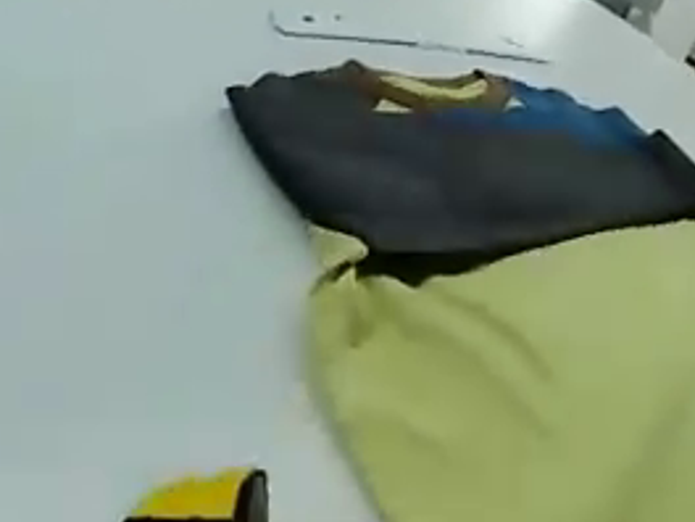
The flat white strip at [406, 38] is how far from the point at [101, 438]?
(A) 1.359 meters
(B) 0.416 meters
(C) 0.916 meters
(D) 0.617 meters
B
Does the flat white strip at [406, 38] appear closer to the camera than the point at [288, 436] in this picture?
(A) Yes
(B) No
B
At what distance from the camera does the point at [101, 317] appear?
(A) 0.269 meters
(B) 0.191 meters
B
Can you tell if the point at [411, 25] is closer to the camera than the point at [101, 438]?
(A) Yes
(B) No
B
